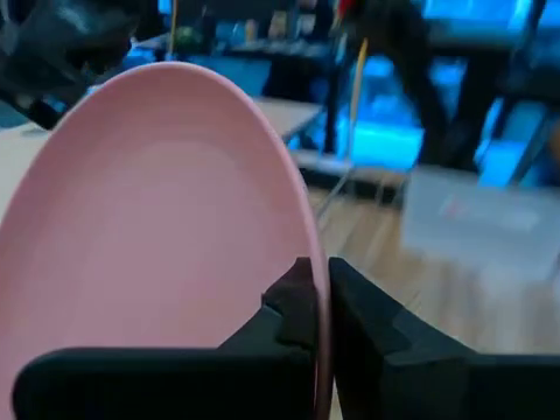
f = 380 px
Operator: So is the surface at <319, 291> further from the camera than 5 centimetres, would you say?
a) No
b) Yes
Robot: b
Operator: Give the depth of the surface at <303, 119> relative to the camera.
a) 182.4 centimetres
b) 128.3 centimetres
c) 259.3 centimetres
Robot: b
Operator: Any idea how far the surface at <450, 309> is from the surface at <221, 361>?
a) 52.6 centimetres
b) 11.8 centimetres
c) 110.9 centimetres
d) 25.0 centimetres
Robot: a
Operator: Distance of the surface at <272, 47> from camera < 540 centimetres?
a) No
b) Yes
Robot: b
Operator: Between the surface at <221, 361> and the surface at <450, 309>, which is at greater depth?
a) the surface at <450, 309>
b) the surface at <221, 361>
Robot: a
